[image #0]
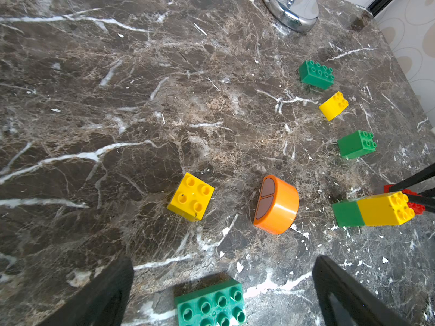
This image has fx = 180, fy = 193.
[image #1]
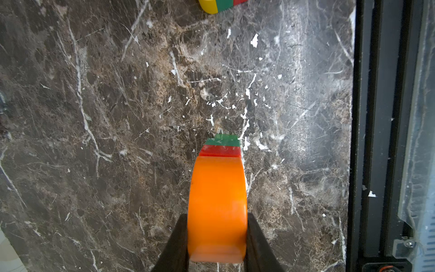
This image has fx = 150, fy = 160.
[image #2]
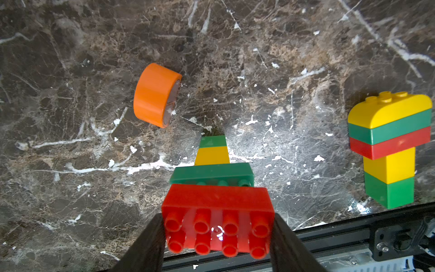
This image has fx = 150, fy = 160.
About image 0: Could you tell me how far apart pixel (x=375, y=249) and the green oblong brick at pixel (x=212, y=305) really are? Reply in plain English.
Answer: Roughly 281 mm.
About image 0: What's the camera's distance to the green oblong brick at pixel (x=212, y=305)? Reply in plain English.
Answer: Estimated at 166 mm.
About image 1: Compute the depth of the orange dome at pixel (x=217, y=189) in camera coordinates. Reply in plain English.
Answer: 83 mm or so.
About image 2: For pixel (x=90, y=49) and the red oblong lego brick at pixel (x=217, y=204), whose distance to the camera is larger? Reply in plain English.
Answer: Pixel (x=90, y=49) is further.
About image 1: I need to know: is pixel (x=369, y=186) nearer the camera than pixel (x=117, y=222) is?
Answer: yes
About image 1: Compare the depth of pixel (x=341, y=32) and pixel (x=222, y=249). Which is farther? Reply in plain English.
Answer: Pixel (x=341, y=32) sits farther back.
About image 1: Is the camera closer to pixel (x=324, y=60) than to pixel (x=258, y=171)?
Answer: yes
